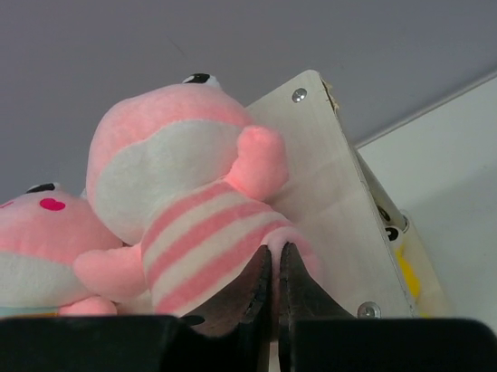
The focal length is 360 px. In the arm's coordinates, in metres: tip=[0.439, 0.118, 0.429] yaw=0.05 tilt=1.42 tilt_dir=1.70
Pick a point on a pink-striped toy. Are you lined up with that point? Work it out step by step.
Pink-striped toy: at (195, 205)
Spot straight below the gripper: (330, 285)
Error right in the image ≈ -0.041 m
Error up in the image ≈ 0.029 m
Image right, in the arm's axes = (cos(yaw), sin(yaw)) = (cos(0.05), sin(0.05)) = (0.999, 0.050)
Image up, in the arm's axes = (-sin(yaw), cos(yaw)) = (-0.050, 0.999)
Move = error right · image right + error up · image up = -0.041 · (0.999, 0.050) + 0.029 · (-0.050, 0.999) = (-0.042, 0.027) m
Goal = tip + move = (0.439, 0.118) + (-0.042, 0.027) = (0.397, 0.145) m
Length of the move = √((-0.042)² + 0.027²) = 0.050 m
Lined up (within 0.02 m)? 0.050 ≥ 0.02, so no
